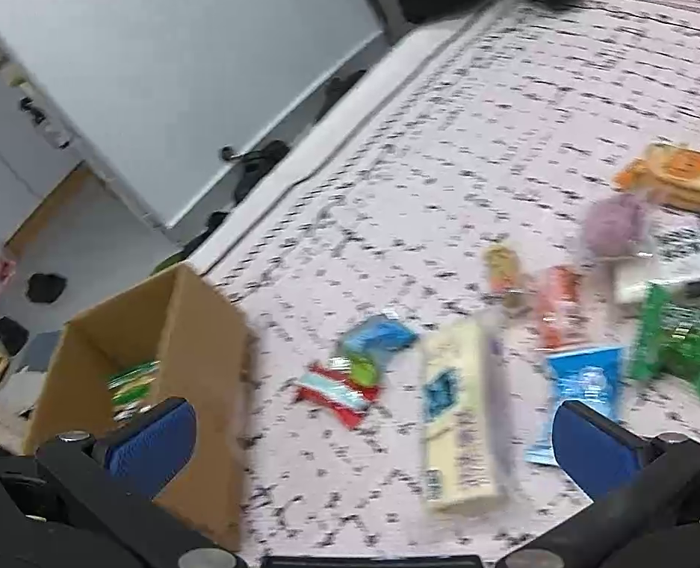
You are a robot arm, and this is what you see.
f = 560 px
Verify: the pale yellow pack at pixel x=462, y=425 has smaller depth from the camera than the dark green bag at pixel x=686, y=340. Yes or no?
No

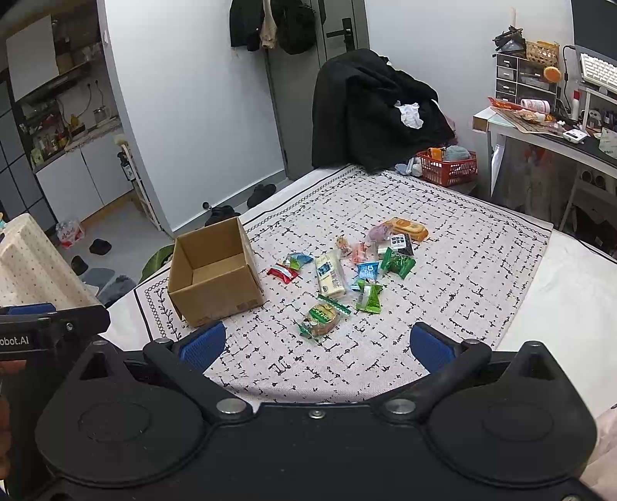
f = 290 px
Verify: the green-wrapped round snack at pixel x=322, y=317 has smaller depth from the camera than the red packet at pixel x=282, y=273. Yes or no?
Yes

